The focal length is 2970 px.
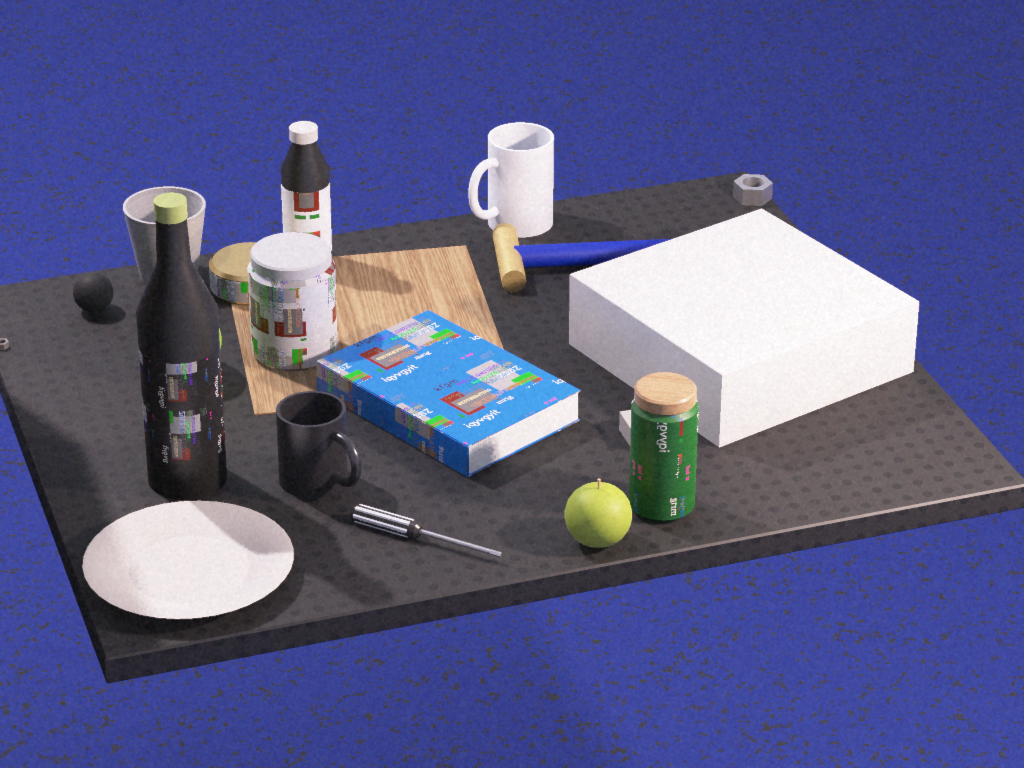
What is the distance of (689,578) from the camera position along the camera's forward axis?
3965mm

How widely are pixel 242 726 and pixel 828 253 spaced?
1056 mm

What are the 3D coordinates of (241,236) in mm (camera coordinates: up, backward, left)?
(239, -4801, 438)

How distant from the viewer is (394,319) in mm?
3127

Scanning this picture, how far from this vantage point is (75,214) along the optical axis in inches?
191.58

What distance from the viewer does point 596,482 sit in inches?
108.52

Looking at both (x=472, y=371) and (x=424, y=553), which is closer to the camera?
(x=424, y=553)

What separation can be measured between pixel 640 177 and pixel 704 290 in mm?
1989

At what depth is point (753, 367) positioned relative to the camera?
2.891 meters

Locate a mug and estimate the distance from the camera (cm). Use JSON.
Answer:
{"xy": [314, 445], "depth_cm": 280.2}

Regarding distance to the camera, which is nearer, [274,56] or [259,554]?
[259,554]

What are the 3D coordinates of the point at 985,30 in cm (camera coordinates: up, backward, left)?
(65.6, -551.0, -87.9)

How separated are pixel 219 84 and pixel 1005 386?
64.38 inches

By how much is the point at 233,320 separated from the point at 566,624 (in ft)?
2.993

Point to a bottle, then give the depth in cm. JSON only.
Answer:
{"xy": [180, 366], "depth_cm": 275.5}

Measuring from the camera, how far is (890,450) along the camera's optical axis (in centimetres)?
290.9

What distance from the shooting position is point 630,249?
3.222 meters

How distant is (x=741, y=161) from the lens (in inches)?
198.38

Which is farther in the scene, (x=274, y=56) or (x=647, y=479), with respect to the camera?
(x=274, y=56)
